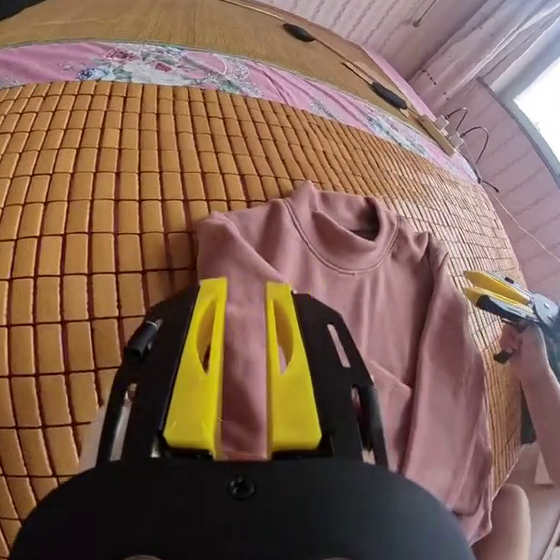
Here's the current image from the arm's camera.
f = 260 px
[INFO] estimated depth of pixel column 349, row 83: 65.3cm
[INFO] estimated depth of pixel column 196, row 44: 40.8cm
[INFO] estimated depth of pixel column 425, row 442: 26.7cm
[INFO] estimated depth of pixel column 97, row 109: 24.3cm
